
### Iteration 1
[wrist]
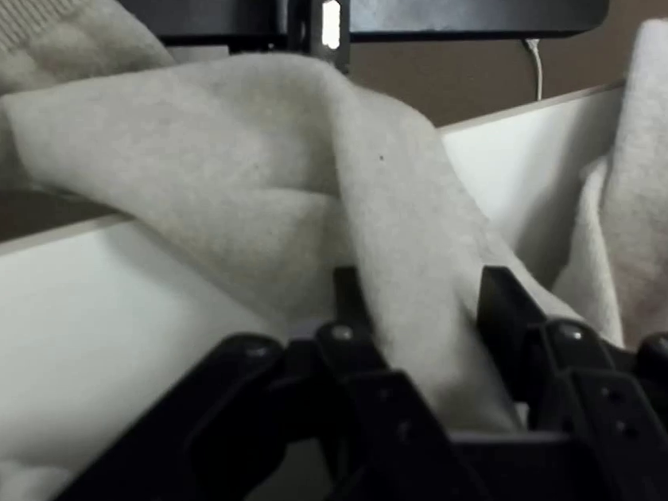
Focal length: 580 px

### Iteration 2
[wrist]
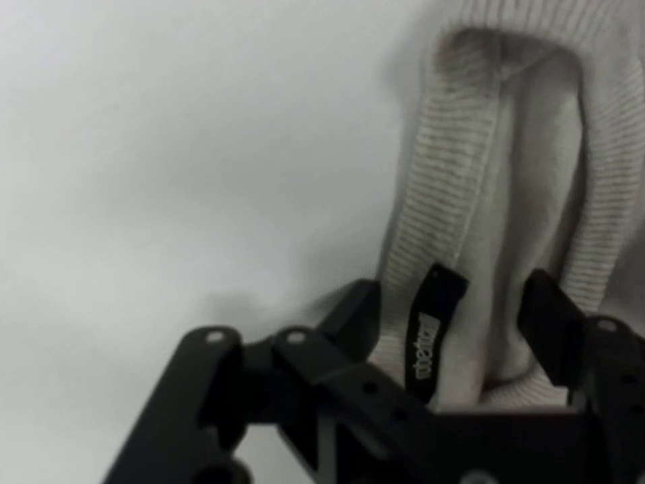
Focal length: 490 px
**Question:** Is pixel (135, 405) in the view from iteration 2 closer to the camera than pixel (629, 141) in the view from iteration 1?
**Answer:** Yes.

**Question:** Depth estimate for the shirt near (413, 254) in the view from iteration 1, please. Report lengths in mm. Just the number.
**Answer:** 161

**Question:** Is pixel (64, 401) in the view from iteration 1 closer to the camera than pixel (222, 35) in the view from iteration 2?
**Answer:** No.

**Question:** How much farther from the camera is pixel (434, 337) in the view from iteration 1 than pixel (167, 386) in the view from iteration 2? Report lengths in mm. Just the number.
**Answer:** 54

